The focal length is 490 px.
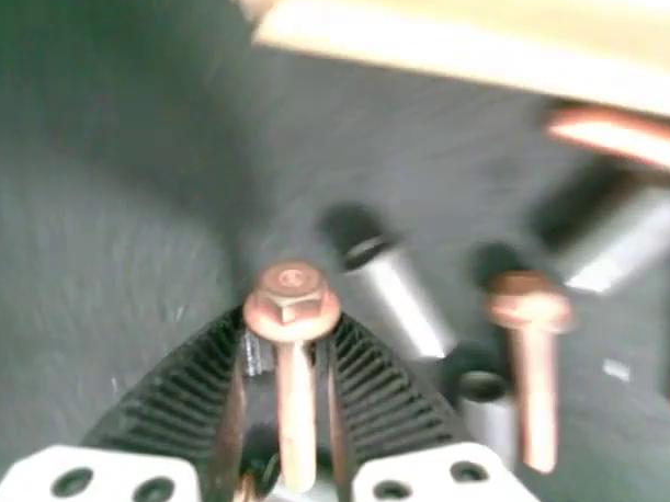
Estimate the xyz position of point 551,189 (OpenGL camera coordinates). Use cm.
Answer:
(5.6, 1.6, -13.0)

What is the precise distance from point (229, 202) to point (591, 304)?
108 mm

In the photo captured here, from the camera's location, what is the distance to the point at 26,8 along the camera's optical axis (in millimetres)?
111

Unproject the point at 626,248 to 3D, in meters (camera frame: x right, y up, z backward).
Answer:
(0.072, 0.001, -0.123)

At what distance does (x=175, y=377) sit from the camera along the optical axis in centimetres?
9.8

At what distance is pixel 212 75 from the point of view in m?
0.117

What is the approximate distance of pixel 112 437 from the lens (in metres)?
0.083

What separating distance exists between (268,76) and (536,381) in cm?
11.5

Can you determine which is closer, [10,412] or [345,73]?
[345,73]

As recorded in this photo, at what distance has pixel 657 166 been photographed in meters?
0.122

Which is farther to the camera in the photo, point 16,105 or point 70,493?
point 16,105

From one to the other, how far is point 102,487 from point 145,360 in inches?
3.50

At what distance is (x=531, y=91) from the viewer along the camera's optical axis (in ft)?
0.390

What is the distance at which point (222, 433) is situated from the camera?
0.090m

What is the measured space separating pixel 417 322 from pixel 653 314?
0.074 m

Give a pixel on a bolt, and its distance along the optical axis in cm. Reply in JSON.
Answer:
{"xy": [292, 305], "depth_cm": 11.2}

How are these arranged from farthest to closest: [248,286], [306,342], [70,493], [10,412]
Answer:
[10,412], [248,286], [306,342], [70,493]

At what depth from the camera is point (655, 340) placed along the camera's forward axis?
15.2 centimetres
